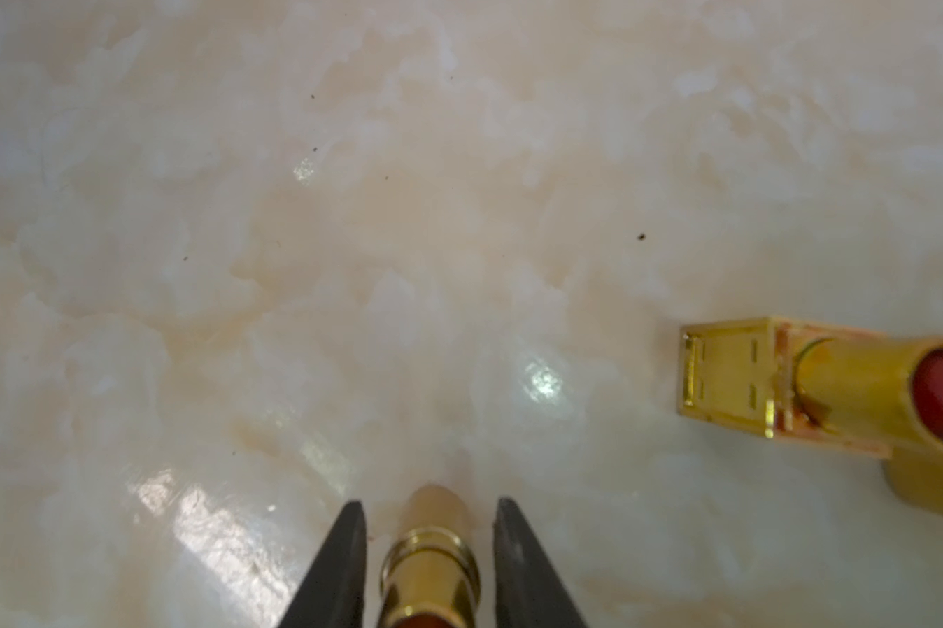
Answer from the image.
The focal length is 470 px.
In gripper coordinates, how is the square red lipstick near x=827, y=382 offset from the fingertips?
69 mm to the right, 34 mm up, 3 mm forward
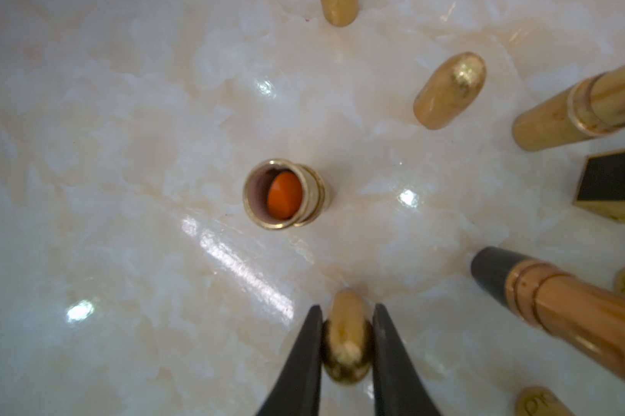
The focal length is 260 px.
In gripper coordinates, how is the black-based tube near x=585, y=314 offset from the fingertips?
56 mm to the right, 33 mm up, 21 mm back
